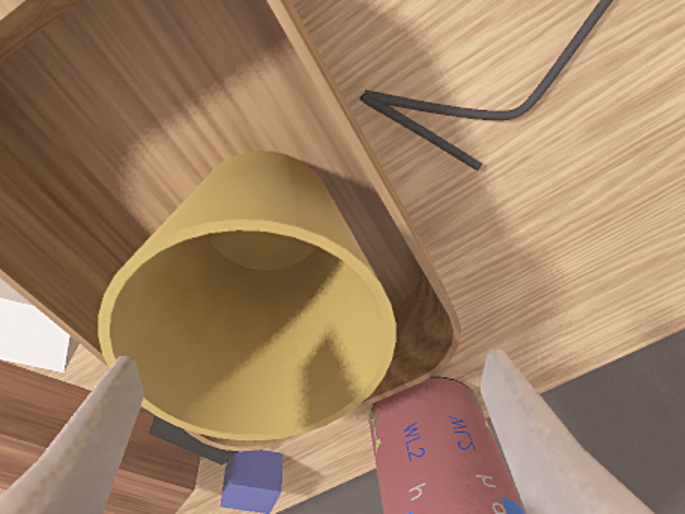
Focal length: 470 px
- In gripper terms, how much left/right and up/down until the tool tip points at the can at pixel (442, 466)? Give it in inches.
= right: 2.3; down: 4.2
- Along the approach axis only, how far from the fingertips to the cup at pixel (251, 307)? Give it in inches.
= 2.8
- In the wrist view, how should the gripper be shifted to sit in line with the block at pixel (29, 423)? Give it in inches.
= left: 5.5; down: 3.8
- how much do i slide the jaws over and up or down so they're lined up on the block at pixel (253, 481)
Give it in inches.
= left: 1.4; down: 6.5
- Distance between end-effector fingertips and the bin at pixel (141, 123)? Give it in inches.
= 4.8
- Estimate the distance between the fingertips and the cube at pixel (20, 331). Give it in inches.
= 5.5
- Fingertips to point (664, 316), what's the distance? Give it in inches.
= 9.1
